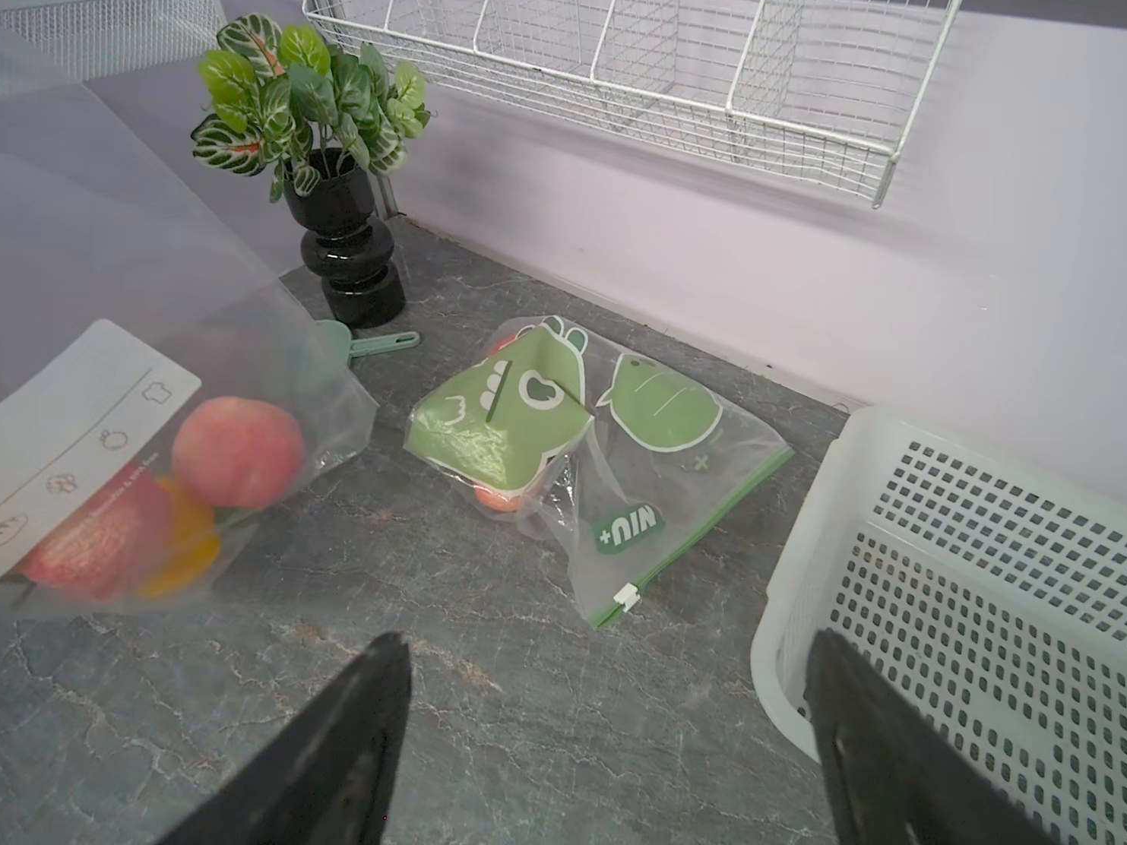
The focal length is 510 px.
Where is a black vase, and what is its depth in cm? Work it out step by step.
Location: (349, 238)
Opposite edges: (320, 181), (377, 324)
Apparent size = √((377 − 320)² + (324 − 181)²) = 154 px
Actual size ≈ 17.6 cm
Depth = focal length × actual size / apparent size = 510 × 17.6 / 154 = 58.3 cm
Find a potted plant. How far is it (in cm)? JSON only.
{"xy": [314, 115], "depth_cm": 48.5}
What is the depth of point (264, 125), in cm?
45.3
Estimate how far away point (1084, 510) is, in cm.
36.9
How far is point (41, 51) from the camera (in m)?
0.41
